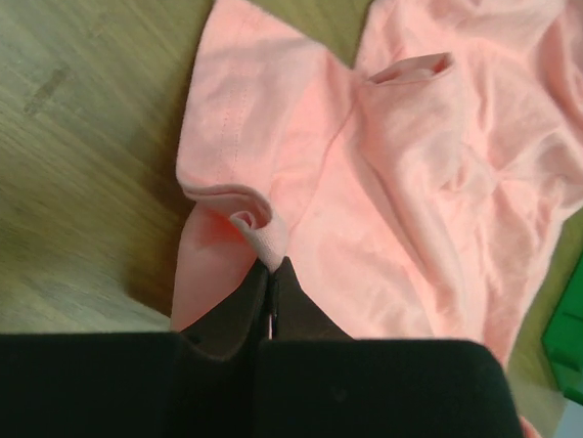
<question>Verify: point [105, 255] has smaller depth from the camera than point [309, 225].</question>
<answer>Yes</answer>
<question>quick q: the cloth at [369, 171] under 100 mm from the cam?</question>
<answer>No</answer>
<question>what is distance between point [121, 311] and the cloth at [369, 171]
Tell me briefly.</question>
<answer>roughly 163 mm</answer>
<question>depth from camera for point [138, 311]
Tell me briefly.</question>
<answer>Close to 190 mm.</answer>
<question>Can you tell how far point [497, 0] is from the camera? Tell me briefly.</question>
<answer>Maybe 280 mm.</answer>
